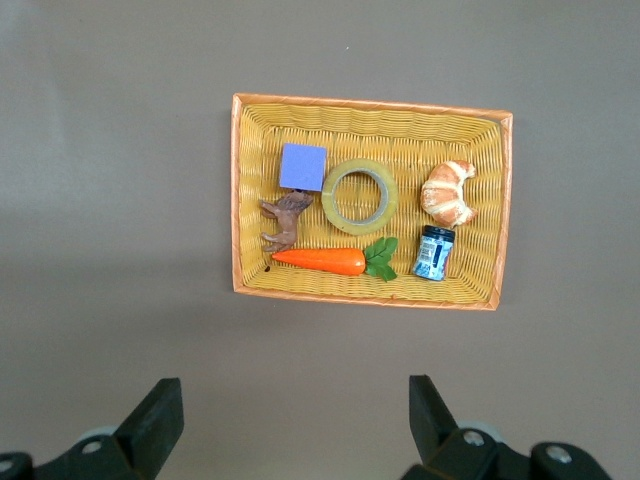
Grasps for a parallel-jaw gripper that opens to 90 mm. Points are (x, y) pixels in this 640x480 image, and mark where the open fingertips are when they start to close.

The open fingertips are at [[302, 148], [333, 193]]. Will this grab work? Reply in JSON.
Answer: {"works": false, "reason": "finger_hits_object"}

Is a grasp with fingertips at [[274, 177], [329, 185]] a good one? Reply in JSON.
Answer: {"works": true}

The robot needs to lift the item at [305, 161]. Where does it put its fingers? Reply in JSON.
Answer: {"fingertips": [[275, 165], [330, 171]]}

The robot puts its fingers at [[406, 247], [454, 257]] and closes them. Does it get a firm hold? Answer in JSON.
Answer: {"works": true}

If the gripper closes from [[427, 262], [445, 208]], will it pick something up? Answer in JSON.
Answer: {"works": false, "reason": "finger_hits_object"}

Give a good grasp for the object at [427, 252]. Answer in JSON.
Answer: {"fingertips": [[410, 246], [450, 257]]}

